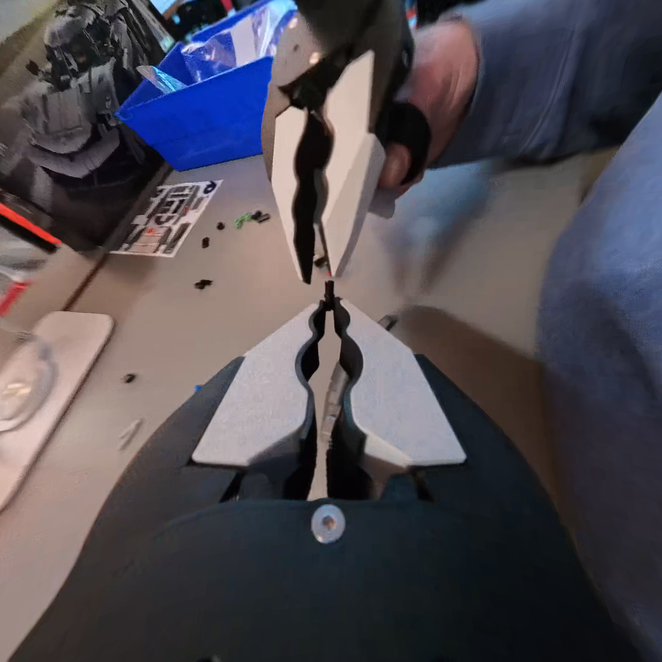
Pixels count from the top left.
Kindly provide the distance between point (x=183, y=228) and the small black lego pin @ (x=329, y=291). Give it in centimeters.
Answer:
About 35.0 centimeters.
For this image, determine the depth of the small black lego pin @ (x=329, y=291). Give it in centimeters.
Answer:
14.7 centimeters.
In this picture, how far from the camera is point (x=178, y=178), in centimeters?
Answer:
The camera is 48.1 centimeters from point (x=178, y=178).
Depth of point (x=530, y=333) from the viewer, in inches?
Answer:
Maybe 7.4 inches.
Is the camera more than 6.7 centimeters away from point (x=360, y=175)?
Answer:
yep
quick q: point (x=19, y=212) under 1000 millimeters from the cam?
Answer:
yep
